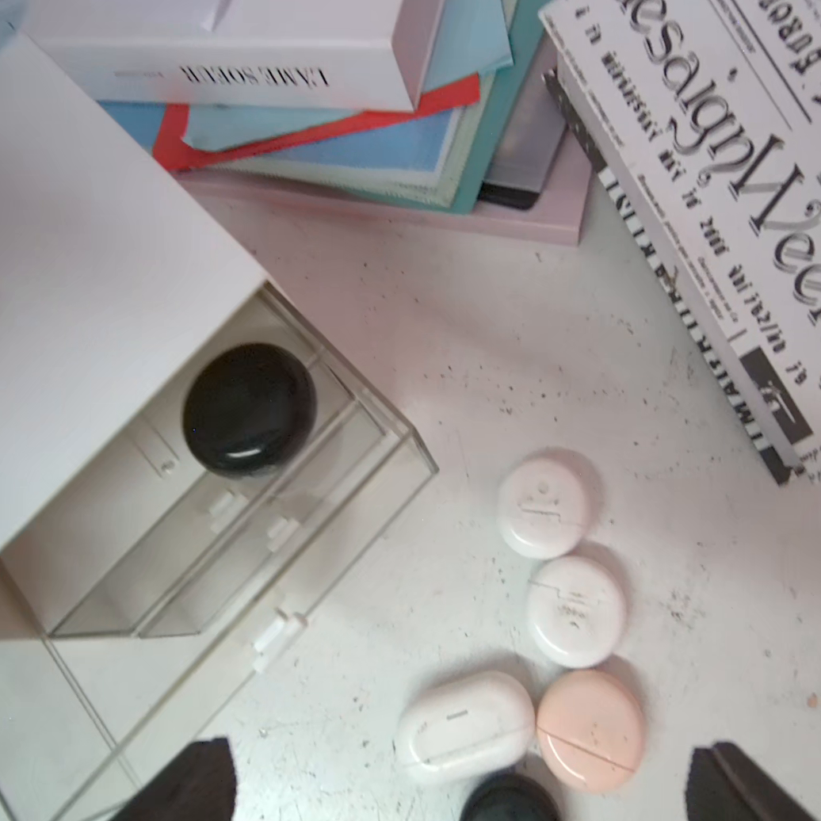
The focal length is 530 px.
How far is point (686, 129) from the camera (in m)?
0.26
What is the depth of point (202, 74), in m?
0.33
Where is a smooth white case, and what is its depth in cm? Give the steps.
Location: (467, 727)
Endpoints: (396, 752), (533, 706)
Span in the image = sqrt((533 - 396)^2 + (752 - 706)^2) = 145 px
Real span ≈ 6.7 cm
Depth = focal length * real span / span in the image = 530 * 6.7 / 145 = 24.5 cm
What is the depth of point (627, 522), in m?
0.28
